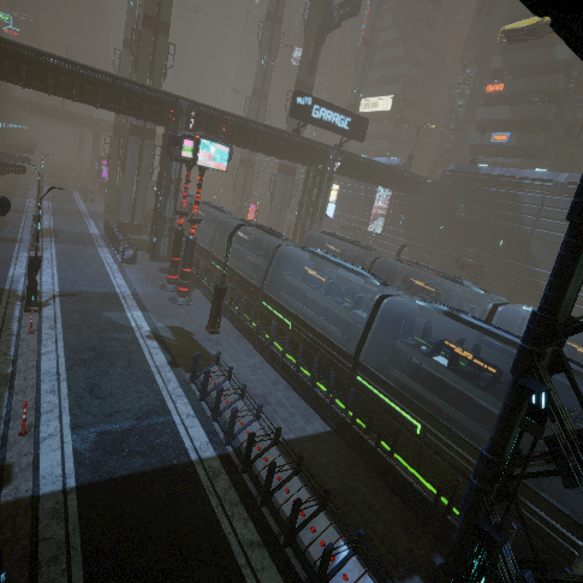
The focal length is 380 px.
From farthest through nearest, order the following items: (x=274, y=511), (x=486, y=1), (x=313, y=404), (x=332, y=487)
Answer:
(x=486, y=1) → (x=313, y=404) → (x=332, y=487) → (x=274, y=511)

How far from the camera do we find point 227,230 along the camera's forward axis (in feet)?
91.9

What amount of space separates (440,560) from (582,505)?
4.46 meters

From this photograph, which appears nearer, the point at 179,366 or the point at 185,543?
the point at 185,543

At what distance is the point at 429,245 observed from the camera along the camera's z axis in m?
40.8

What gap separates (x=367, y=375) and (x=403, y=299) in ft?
10.6

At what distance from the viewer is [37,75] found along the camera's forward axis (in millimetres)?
22755

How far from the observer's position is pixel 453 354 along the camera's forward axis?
12.2 meters

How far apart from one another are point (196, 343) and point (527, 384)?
47.9 feet

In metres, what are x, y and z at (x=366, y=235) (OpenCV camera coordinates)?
(9.78, -7.43, 49.43)

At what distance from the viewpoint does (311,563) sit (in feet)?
28.1

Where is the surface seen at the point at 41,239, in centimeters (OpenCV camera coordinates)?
(-1871, -395, 2967)

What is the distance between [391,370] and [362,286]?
11329 millimetres

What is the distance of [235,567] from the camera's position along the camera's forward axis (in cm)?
840

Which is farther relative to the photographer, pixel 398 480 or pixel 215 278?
pixel 215 278

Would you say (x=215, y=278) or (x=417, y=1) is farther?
(x=417, y=1)

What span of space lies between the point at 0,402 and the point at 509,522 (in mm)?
14601

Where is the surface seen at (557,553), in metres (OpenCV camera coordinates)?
(6.29, 6.18, 9.06)

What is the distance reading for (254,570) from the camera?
8424 millimetres

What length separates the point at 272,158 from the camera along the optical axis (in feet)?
236

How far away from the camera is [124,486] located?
9.83 m

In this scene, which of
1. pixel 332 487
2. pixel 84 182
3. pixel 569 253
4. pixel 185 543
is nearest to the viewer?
pixel 569 253

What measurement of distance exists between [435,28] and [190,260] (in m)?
62.2
